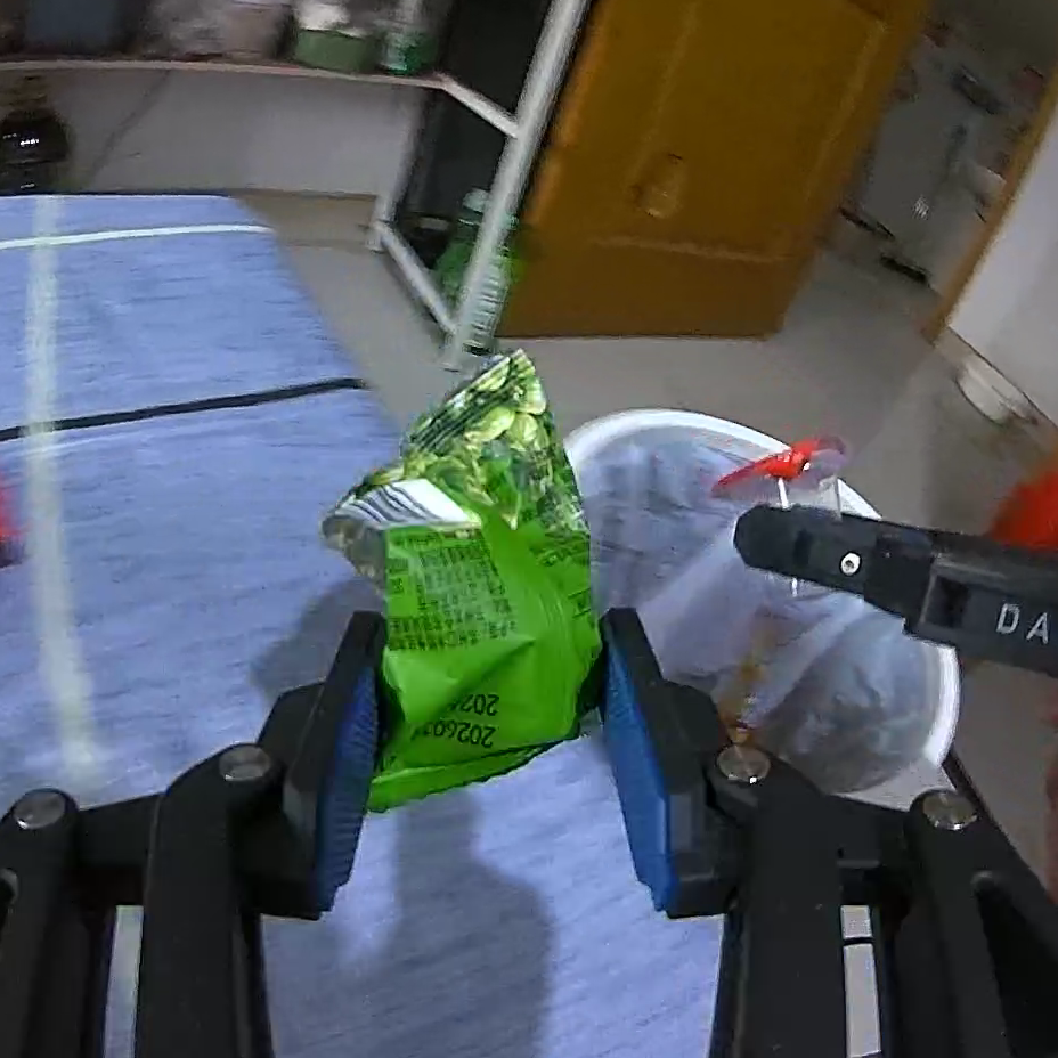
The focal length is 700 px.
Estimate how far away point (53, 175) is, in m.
0.865
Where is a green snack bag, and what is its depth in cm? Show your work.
Pixel: (471, 530)
Edges: (433, 409), (497, 773)
Apparent size = √((497 − 433)² + (773 − 409)²) = 370 px
True size ≈ 6.6 cm
Depth = focal length × true size ÷ apparent size = 700 × 6.6 ÷ 370 = 12.5 cm
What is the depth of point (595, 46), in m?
0.903
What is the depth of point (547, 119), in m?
1.015
